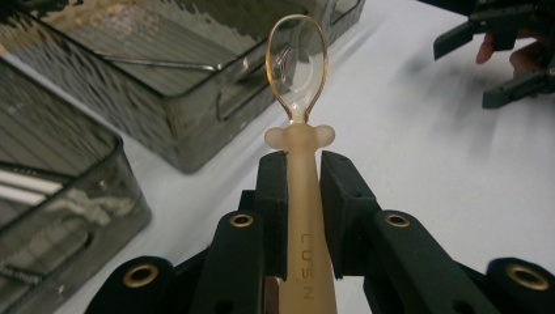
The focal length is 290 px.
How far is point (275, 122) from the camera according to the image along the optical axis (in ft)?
0.855

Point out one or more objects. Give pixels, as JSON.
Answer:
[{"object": "translucent spoon", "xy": [297, 72]}]

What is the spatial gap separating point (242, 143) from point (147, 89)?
0.095m

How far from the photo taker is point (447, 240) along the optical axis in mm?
206

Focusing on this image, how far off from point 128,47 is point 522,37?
0.411 metres

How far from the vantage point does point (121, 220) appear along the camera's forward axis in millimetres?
161

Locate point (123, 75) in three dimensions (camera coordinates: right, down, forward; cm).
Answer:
(-9.0, -4.8, 16.6)

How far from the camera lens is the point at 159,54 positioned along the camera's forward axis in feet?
1.008

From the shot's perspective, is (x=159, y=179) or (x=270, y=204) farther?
(x=159, y=179)

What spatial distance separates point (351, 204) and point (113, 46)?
334mm

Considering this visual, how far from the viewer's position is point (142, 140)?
8.78 inches

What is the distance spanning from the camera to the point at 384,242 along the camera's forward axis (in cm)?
6.3

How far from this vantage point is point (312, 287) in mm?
70

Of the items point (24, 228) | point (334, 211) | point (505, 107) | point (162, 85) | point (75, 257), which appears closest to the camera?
point (334, 211)

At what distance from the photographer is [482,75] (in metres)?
0.348

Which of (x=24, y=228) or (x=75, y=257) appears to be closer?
(x=24, y=228)

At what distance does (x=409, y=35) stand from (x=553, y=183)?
0.801ft

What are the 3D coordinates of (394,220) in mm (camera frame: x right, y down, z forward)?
(30, 16, 72)
